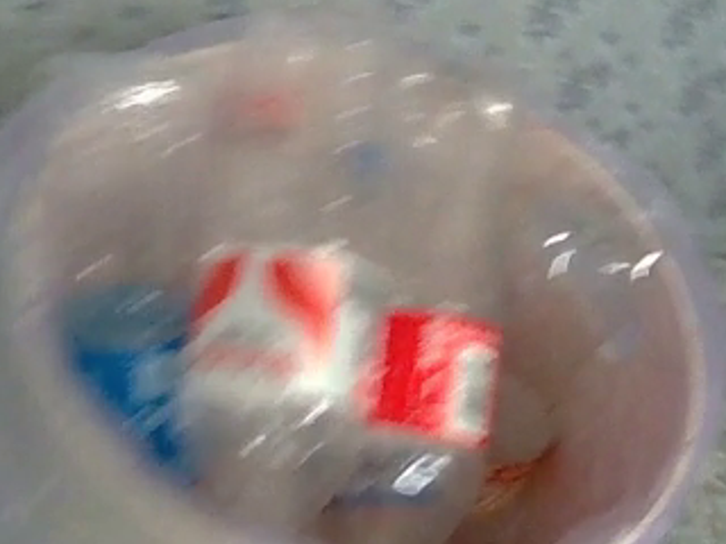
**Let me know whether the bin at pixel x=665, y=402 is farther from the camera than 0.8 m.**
No.

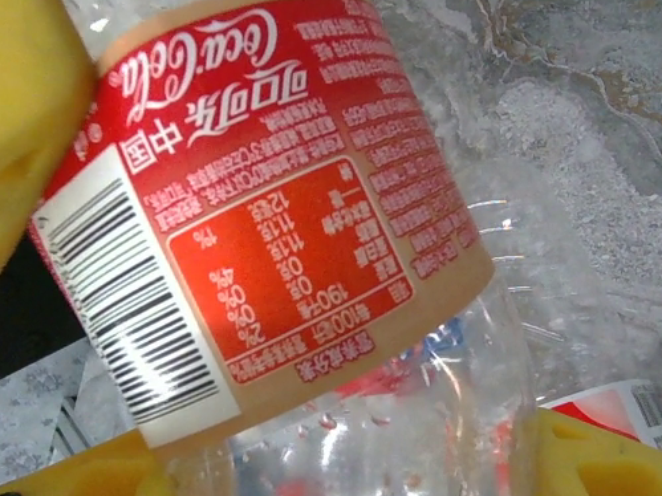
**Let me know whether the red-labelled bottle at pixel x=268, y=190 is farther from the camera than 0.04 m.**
Yes.

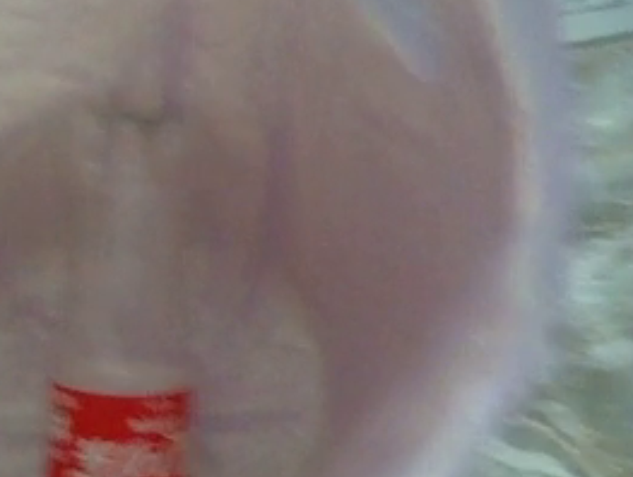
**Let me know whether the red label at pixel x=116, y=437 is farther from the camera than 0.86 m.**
No.

